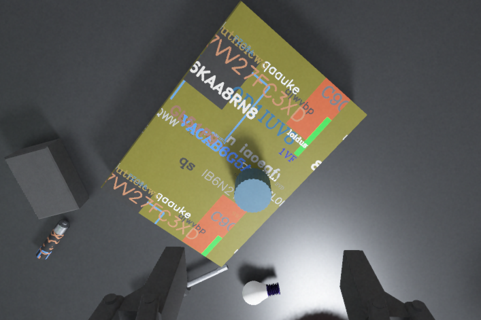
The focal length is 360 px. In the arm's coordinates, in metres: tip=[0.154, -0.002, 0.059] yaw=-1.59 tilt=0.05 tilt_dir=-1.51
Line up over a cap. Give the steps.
Cap: pixel (252, 190)
Where the gripper would land: (258, 185)
Offset right in the image: about -0.005 m
Offset up in the image: about -0.004 m
Image right, in the arm's axes = (cos(yaw), sin(yaw)) = (cos(-1.59), sin(-1.59)) = (-0.019, -1.000)
Image up, in the arm's axes = (-sin(yaw), cos(yaw)) = (1.000, -0.019)
Move = offset right * image right + offset up * image up = -0.005 * (-0.019, -1.000) + (-0.004) * (1.000, -0.019) = (-0.004, 0.005) m
Goal = tip + move = (0.154, -0.002) + (-0.004, 0.005) = (0.150, 0.003) m
Length of the move = sqrt((-0.004)^2 + 0.005^2) = 0.006 m
Already lined up (within 0.02 m)? 0.006 < 0.02, so yes
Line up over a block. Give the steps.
Block: pixel (47, 179)
Where the gripper would land: (258, 185)
Offset right in the image: about -0.171 m
Offset up in the image: about -0.006 m
Image right, in the arm's axes = (cos(yaw), sin(yaw)) = (cos(-1.59), sin(-1.59)) = (-0.019, -1.000)
Image up, in the arm's axes = (-sin(yaw), cos(yaw)) = (1.000, -0.019)
Move = offset right * image right + offset up * image up = -0.171 * (-0.019, -1.000) + (-0.006) * (1.000, -0.019) = (-0.003, 0.171) m
Goal = tip + move = (0.154, -0.002) + (-0.003, 0.171) = (0.151, 0.169) m
Length of the move = sqrt((-0.003)^2 + 0.171^2) = 0.171 m
Already lined up (within 0.02 m)? 0.171 >= 0.02, so no
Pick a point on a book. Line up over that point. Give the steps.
Book: pixel (230, 134)
Where the gripper would land: (258, 185)
Offset right in the image: about -0.022 m
Offset up in the image: about 0.033 m
Image right, in the arm's axes = (cos(yaw), sin(yaw)) = (cos(-1.59), sin(-1.59)) = (-0.019, -1.000)
Image up, in the arm's axes = (-sin(yaw), cos(yaw)) = (1.000, -0.019)
Move = offset right * image right + offset up * image up = -0.022 * (-0.019, -1.000) + 0.033 * (1.000, -0.019) = (0.033, 0.021) m
Goal = tip + move = (0.154, -0.002) + (0.033, 0.021) = (0.187, 0.019) m
Length of the move = sqrt(0.033^2 + 0.021^2) = 0.039 m
Already lined up (within 0.02 m)? 0.039 >= 0.02, so no
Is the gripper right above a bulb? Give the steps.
Bulb: pixel (258, 291)
Where the gripper would land: (258, 185)
Offset right in the image: about 0.001 m
Offset up in the image: about -0.127 m
Image right, in the arm's axes = (cos(yaw), sin(yaw)) = (cos(-1.59), sin(-1.59)) = (-0.019, -1.000)
Image up, in the arm's axes = (-sin(yaw), cos(yaw)) = (1.000, -0.019)
Move = offset right * image right + offset up * image up = 0.001 * (-0.019, -1.000) + (-0.127) * (1.000, -0.019) = (-0.127, 0.001) m
Goal = tip + move = (0.154, -0.002) + (-0.127, 0.001) = (0.027, -0.001) m
Length of the move = sqrt((-0.127)^2 + 0.001^2) = 0.127 m
Lined up (within 0.02 m)? 0.127 >= 0.02, so no
